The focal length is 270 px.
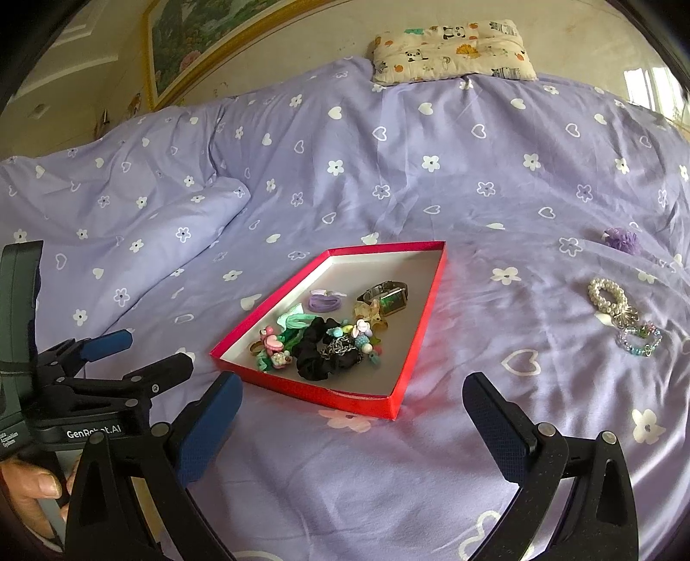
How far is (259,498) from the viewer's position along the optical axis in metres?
0.126

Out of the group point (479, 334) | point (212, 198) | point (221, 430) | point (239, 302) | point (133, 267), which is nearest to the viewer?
point (221, 430)

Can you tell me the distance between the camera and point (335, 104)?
556 mm

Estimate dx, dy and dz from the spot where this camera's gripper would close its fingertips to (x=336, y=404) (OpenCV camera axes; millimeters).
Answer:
(-11, 43, 56)

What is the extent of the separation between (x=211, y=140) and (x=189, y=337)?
0.821 meters

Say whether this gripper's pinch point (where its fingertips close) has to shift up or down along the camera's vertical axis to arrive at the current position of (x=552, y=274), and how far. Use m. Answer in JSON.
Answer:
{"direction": "up", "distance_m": 0.065}

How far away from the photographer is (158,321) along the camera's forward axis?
40.1 cm

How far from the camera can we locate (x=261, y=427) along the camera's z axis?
0.168m

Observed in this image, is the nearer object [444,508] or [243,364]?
[444,508]

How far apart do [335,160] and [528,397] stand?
64.6 cm

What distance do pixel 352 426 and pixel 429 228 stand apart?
0.392 meters

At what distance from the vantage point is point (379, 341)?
0.254 meters

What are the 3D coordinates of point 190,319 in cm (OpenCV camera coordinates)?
(-26.7, 4.0, 38.5)

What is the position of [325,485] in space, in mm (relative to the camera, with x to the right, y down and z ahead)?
(-14, 107, 123)

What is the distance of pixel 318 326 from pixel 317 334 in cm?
1.1

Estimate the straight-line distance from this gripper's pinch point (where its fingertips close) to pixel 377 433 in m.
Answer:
0.066

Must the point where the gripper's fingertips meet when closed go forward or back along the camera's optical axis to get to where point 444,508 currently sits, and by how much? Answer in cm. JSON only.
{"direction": "back", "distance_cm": 3.1}

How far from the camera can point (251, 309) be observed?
373 millimetres

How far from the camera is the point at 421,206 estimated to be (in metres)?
0.527

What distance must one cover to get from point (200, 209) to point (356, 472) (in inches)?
30.47

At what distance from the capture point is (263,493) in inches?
5.06

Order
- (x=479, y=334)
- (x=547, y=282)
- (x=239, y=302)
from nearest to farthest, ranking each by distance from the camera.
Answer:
1. (x=479, y=334)
2. (x=547, y=282)
3. (x=239, y=302)

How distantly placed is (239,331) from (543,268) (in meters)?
0.402

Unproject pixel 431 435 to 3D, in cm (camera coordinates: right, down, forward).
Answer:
(5.3, 9.2, 15.2)

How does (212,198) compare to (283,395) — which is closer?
(283,395)

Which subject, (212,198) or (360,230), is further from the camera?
(212,198)

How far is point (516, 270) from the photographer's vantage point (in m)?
0.301
